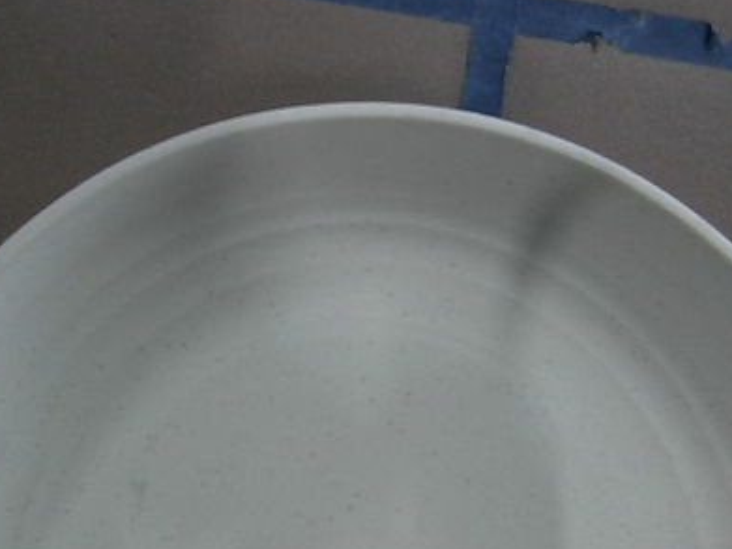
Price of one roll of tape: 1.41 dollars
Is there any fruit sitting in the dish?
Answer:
No, there is no fruit in the dish.
depth from camera for the point at (457, 422)
(Unit: inches) Reply in plain English.
Answer:
7.2 inches.
Tell me the distance from the viewpoint to the point at (626, 186). (Unit: inches) Reply in plain English.
Answer:
Depth: 6.6 inches.
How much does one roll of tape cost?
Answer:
1.41 dollars
what is distance of the point at (309, 270) to the camera
(Unit: inches) Reply in plain English.
Answer:
Close to 7.2 inches.
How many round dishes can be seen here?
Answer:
Just one
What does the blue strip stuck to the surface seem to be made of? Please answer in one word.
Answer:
Tape
The plate located at (270, 326) is how far from the camera? (Unit: inches) Reply in plain English.
Answer:
Maybe 7.2 inches.
